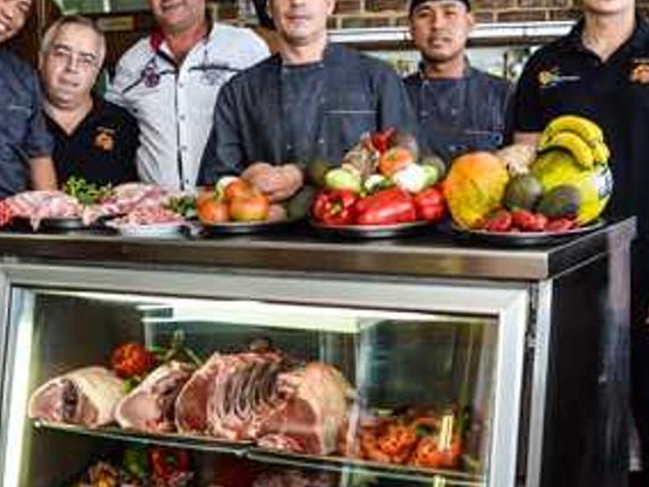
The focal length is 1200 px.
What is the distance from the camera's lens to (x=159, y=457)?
2716 millimetres

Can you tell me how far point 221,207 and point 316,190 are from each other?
215mm

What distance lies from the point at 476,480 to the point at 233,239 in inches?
25.3

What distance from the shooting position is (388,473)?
7.66 feet

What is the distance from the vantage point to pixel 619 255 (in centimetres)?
249

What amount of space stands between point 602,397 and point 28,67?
1.82 meters

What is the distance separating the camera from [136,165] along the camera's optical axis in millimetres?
3804

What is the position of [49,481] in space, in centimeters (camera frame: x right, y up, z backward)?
(-61, -53, -268)

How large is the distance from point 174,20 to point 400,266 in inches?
76.0

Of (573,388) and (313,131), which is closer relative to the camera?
(573,388)

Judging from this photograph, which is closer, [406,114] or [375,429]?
[375,429]

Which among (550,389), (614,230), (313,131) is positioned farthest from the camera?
(313,131)

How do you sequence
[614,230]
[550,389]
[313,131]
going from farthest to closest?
[313,131] > [614,230] > [550,389]

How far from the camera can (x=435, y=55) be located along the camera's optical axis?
153 inches

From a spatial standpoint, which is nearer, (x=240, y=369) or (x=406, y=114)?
(x=240, y=369)

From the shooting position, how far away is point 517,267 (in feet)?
6.60

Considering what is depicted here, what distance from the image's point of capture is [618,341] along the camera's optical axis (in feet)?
8.33

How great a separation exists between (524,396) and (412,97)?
2.06 meters

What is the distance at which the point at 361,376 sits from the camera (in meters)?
2.45

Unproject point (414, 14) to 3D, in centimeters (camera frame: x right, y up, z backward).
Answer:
(29, 74, -391)

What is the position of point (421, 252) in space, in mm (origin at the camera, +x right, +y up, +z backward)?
(167, -15, -2083)

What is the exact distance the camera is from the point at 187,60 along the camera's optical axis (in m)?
3.81

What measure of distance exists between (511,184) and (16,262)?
3.42 ft
